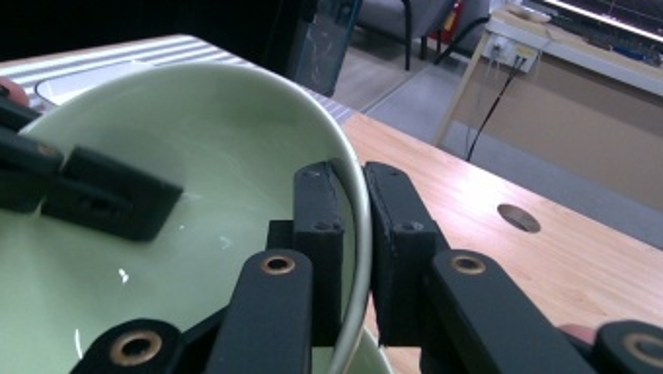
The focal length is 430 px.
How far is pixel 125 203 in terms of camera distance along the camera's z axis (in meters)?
0.121

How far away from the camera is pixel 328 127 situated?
3.79 inches

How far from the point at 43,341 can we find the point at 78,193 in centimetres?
4.1

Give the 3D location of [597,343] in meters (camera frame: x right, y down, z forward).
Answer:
(0.035, 0.021, 0.058)

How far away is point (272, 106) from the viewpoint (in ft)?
0.364

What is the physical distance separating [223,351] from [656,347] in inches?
2.16

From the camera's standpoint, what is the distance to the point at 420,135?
89.01 inches

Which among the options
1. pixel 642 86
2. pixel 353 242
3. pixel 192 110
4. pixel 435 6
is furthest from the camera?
pixel 435 6

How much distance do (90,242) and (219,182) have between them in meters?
0.044

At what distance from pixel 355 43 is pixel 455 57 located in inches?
44.25

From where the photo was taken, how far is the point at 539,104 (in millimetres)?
1477

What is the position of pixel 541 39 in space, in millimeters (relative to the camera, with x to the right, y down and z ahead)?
(694, -490, 1415)

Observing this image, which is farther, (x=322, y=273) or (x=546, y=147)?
(x=546, y=147)

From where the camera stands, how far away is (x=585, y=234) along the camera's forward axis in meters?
0.495

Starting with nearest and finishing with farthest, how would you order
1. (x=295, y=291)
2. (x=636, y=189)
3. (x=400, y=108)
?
(x=295, y=291) < (x=636, y=189) < (x=400, y=108)

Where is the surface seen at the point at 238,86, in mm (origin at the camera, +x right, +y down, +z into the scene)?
(-24, -26, 110)

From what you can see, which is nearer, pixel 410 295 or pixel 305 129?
pixel 410 295

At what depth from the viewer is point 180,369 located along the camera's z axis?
0.181ft

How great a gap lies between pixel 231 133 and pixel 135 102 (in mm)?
28

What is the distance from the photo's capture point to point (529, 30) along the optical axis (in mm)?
1445

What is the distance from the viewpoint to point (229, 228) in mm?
143

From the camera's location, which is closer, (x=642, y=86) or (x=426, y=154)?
(x=426, y=154)

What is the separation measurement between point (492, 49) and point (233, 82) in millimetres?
1581
